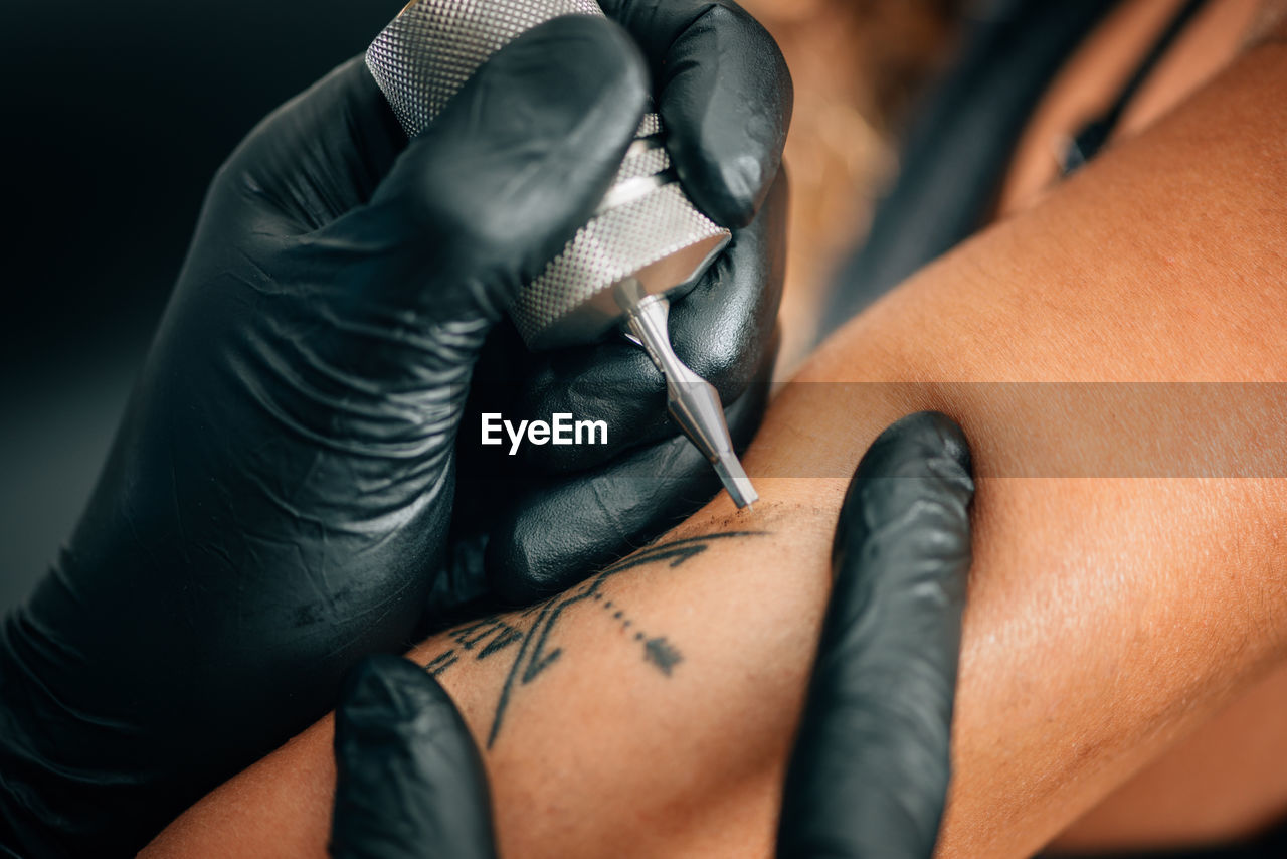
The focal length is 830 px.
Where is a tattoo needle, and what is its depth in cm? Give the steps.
Position in the image: (688, 393)
Edges: (628, 290), (749, 506)
Span in the image = √((749 - 628)² + (506 - 290)²) = 248 px
True span ≈ 4.2 cm
Depth = focal length × true span / span in the image = 830 × 4.2 / 248 = 14.1 cm
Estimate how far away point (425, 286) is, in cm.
13.0
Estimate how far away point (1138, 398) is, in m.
0.141
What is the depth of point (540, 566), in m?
0.159
